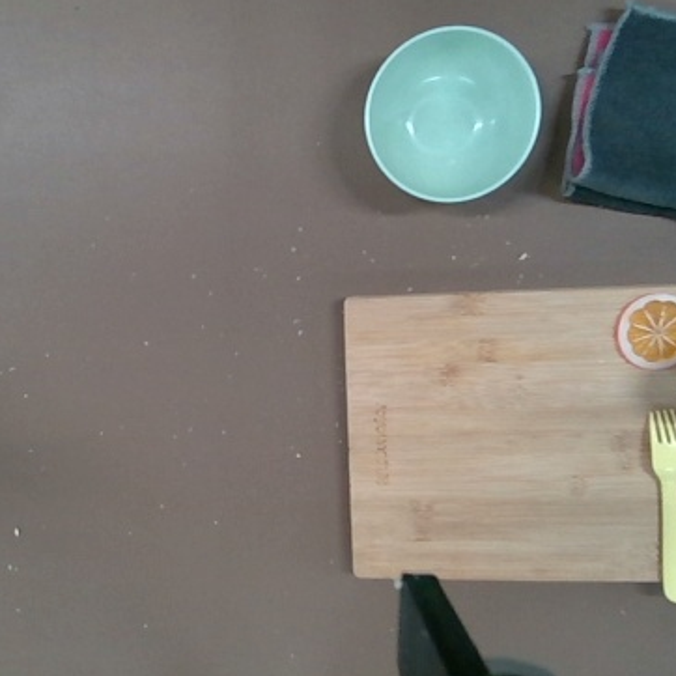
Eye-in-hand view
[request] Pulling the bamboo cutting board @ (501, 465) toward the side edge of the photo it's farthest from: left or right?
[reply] left
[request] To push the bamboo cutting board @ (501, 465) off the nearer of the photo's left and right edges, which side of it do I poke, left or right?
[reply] left
